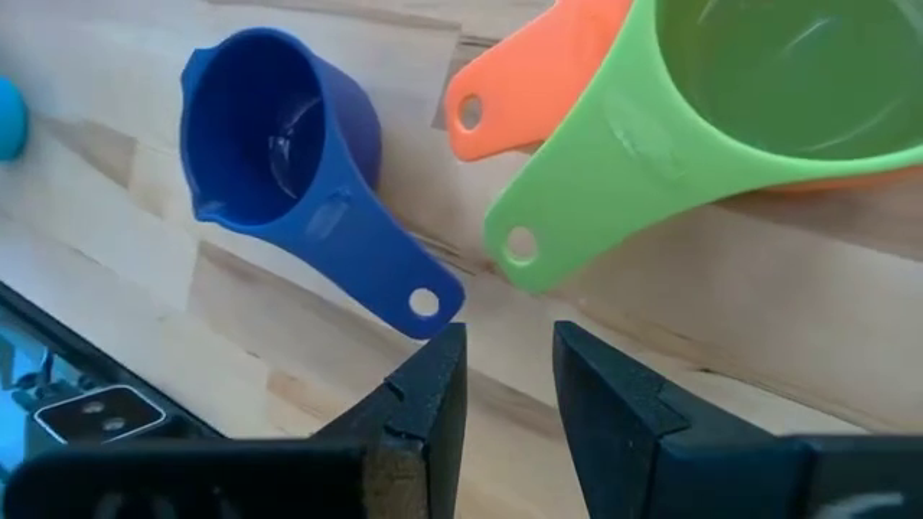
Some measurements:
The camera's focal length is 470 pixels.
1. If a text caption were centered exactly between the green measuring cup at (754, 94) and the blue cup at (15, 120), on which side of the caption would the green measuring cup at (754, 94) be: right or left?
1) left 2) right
2)
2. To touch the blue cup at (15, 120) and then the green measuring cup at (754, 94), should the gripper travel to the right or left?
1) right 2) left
1)
